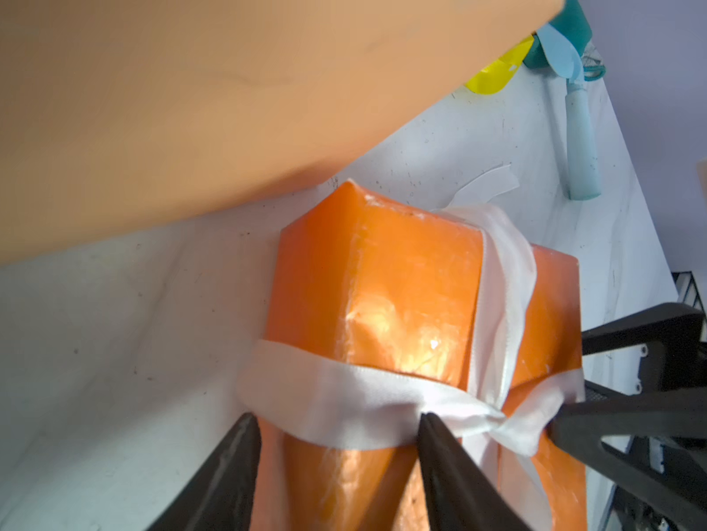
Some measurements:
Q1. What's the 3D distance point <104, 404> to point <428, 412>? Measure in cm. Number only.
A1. 12.4

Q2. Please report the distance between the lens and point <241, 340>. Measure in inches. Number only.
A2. 5.6

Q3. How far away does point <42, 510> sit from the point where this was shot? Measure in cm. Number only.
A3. 10.3

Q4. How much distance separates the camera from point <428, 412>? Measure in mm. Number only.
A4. 94

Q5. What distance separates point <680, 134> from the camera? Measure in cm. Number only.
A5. 44.5

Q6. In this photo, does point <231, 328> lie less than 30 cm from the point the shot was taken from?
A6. Yep.

